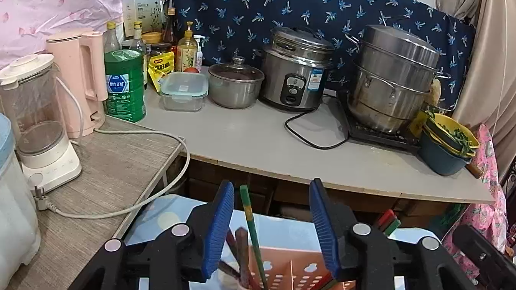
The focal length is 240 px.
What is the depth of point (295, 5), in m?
0.88
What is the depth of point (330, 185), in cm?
53.0
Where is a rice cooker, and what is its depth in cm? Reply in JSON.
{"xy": [296, 67], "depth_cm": 72.6}
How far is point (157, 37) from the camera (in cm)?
81.9
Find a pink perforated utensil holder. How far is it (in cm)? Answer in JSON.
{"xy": [294, 271], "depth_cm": 26.3}
